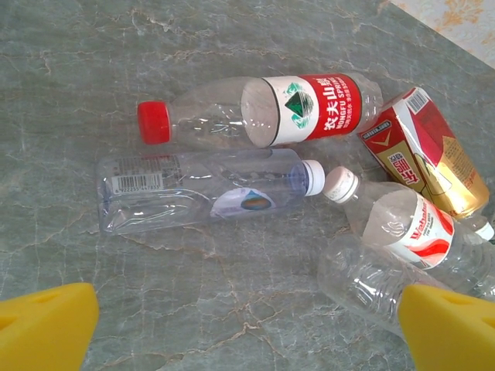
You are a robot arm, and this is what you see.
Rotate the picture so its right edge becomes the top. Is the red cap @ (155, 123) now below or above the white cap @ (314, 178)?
Below
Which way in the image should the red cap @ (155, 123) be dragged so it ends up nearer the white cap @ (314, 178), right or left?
Right
